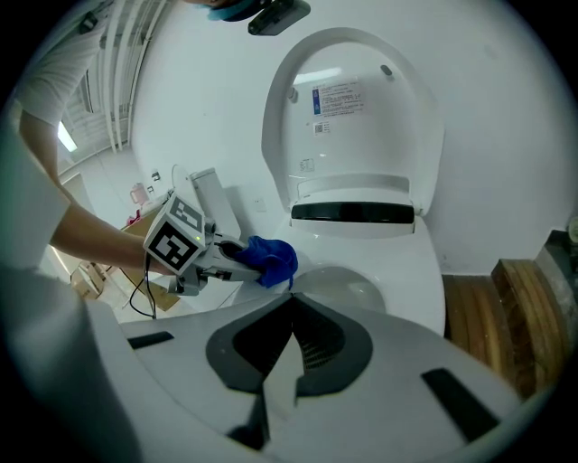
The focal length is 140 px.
(1) Is the surface at column 412, row 172 more distant from the camera than 20 centimeters? Answer yes or no.
Solution: yes
(2) Which is closer to the camera if you compare the surface at column 299, row 289 and the surface at column 244, row 120?
Solution: the surface at column 299, row 289
(3) Could you tell me how far apart the surface at column 244, row 120 and the surface at column 299, row 289 really are? Measure in centimeters.
Solution: approx. 75.2 centimeters
(4) nearer the camera? the surface at column 232, row 108 or the surface at column 266, row 112
Solution: the surface at column 266, row 112
(5) How much distance separates the camera from the surface at column 179, row 133? Measure in centimeters.
Solution: approx. 80.4 centimeters
(6) Quick sanity check: the surface at column 399, row 284 more than 10 centimeters out from the camera? Answer yes or no.
Solution: yes
